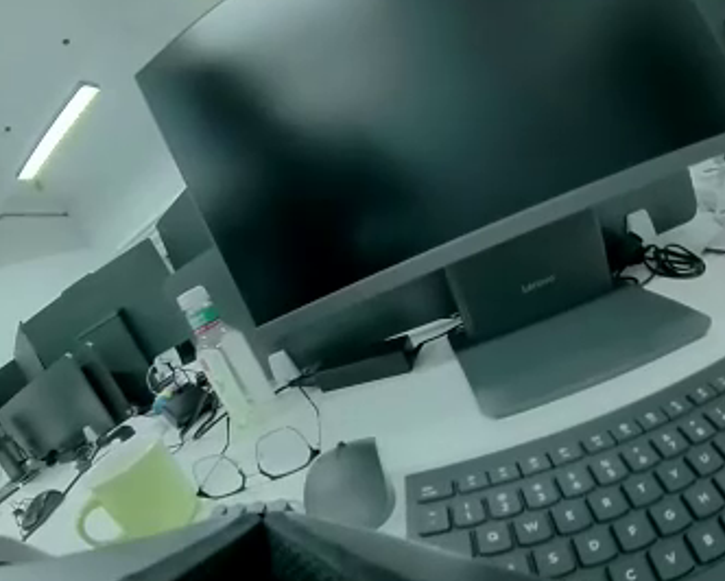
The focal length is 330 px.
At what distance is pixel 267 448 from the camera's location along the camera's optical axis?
32.7 centimetres

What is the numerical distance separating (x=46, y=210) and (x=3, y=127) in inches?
61.56

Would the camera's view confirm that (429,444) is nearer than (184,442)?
Yes

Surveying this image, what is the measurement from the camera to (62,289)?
285.9 cm

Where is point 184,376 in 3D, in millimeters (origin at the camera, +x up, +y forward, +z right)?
(-221, 755, -460)

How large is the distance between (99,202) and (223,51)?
171.01 inches

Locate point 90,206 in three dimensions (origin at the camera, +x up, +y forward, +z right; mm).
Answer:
(1211, 3248, -3307)

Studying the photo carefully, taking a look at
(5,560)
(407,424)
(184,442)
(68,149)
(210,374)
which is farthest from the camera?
(68,149)

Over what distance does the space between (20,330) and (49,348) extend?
158 mm

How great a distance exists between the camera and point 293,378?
45.9cm

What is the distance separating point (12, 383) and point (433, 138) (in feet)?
6.38

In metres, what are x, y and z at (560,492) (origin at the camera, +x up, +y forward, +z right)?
(-0.096, 0.147, 0.107)

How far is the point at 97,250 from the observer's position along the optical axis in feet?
11.23

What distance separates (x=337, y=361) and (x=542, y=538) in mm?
331

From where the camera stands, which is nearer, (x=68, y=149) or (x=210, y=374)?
(x=210, y=374)

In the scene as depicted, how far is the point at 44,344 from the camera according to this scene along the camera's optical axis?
706mm

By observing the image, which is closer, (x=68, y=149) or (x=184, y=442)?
(x=184, y=442)

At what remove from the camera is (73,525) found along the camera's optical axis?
268 millimetres

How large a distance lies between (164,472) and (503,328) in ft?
1.21

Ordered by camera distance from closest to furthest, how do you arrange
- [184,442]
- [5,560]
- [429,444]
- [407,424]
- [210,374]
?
1. [5,560]
2. [429,444]
3. [407,424]
4. [210,374]
5. [184,442]

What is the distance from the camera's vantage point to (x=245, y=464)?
311 mm

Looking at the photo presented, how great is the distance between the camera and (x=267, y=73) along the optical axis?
262 mm

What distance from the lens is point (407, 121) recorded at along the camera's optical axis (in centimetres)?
26.1
